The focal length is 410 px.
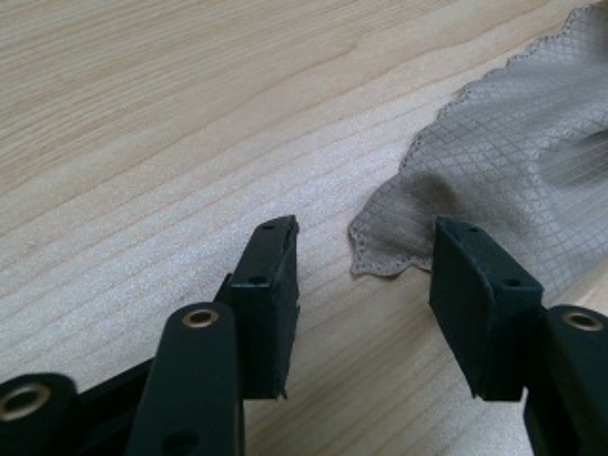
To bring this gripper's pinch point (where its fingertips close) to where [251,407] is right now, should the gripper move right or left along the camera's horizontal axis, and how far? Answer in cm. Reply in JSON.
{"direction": "left", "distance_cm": 2.8}

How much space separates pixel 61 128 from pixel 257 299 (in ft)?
0.322

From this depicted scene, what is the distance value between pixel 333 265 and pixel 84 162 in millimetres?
80

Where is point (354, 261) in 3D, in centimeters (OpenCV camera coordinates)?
(1.4, 0.9, 11.6)

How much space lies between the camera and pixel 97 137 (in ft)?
0.424

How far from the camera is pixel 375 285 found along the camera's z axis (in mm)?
113

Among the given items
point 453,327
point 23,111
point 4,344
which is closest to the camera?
point 453,327

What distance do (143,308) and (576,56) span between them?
175 mm

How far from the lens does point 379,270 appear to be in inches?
4.51

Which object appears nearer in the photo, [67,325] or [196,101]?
[67,325]

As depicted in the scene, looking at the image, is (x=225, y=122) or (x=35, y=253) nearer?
(x=35, y=253)

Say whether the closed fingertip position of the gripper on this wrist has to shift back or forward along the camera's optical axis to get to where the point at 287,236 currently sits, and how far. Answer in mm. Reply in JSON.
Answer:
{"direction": "back", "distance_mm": 23}

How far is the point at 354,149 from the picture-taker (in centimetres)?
13.1

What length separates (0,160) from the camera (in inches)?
4.90

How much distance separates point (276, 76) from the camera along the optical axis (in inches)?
5.62

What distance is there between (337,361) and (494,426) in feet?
0.137

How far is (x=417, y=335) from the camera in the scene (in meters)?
0.108

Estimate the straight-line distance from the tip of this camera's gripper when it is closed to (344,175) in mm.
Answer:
28

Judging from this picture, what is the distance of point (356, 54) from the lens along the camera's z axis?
149mm

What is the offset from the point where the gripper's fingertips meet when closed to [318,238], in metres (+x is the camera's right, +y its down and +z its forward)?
(-0.011, -0.005, 0.005)

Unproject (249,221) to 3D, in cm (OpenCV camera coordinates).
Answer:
(-1.5, -0.2, 12.0)

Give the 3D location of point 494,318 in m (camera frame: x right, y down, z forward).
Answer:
(0.032, 0.015, 0.068)

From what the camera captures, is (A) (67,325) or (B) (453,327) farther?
(A) (67,325)

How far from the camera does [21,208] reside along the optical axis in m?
0.119

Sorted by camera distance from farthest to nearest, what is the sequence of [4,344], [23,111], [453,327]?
[23,111] → [4,344] → [453,327]
